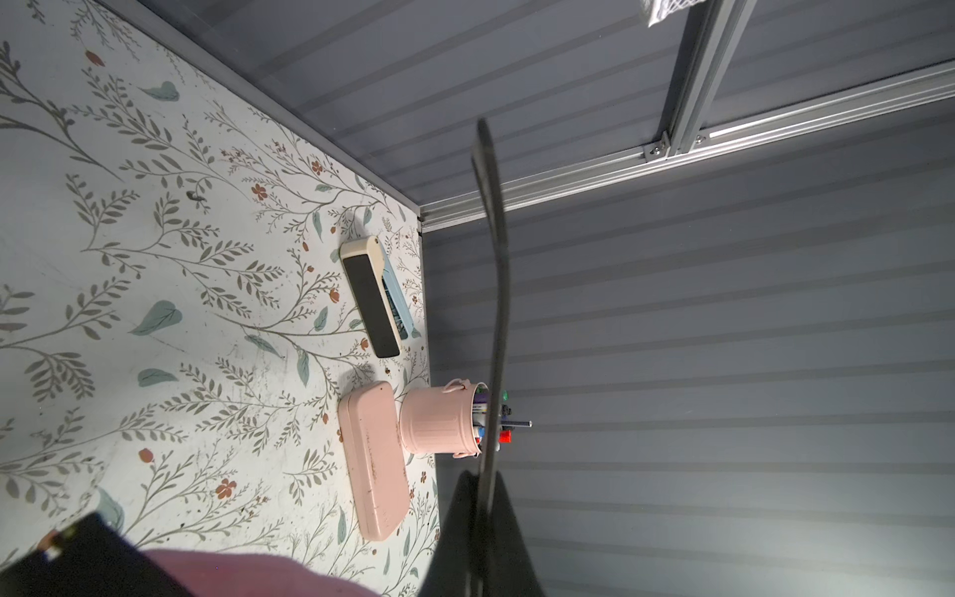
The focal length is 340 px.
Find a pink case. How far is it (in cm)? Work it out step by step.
Position in the image: (366, 409)
Edges: (363, 387), (387, 536)
Span in pixels = sqrt((387 - 363)^2 + (536 - 387)^2) = 151 px
Actual span: about 16.6 cm
Distance from the camera = focal length * actual span / span in pixels = 340 * 16.6 / 151 = 37.4 cm
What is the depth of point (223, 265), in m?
0.287
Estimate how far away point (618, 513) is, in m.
0.520
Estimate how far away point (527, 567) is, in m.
0.063
